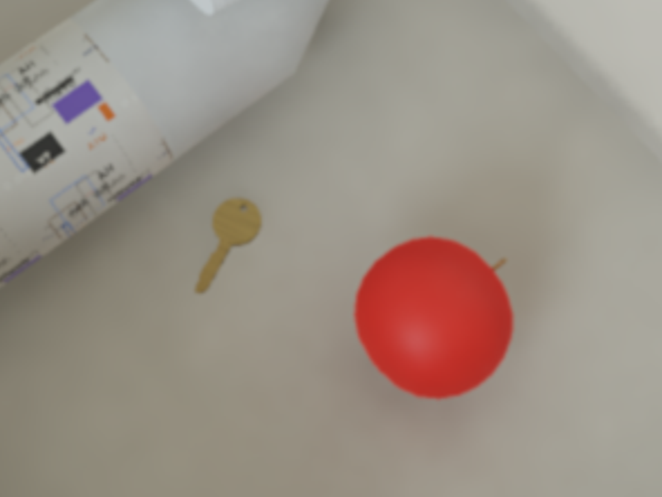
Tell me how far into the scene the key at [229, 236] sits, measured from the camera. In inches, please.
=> The image puts the key at [229, 236] at a depth of 28.1 inches.
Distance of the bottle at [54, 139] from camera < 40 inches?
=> yes
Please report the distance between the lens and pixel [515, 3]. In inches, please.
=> The range from the camera to pixel [515, 3] is 29.3 inches.
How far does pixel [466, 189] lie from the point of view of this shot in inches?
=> The camera is separated from pixel [466, 189] by 28.3 inches.
